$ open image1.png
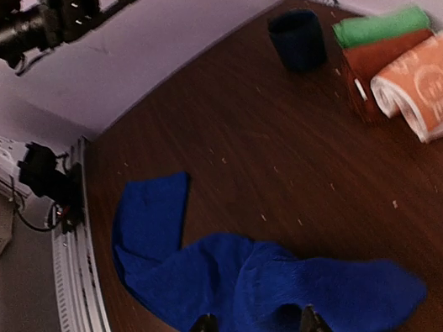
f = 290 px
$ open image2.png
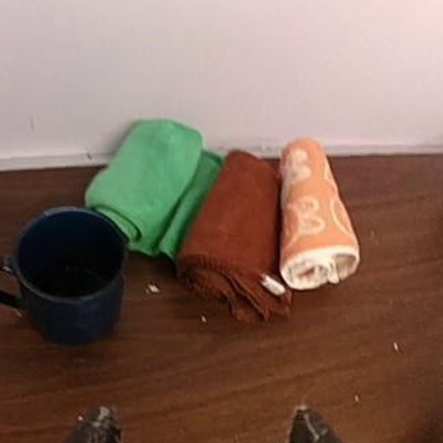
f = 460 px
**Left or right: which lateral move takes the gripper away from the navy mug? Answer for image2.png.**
Right.

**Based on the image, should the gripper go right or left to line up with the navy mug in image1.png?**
Right.

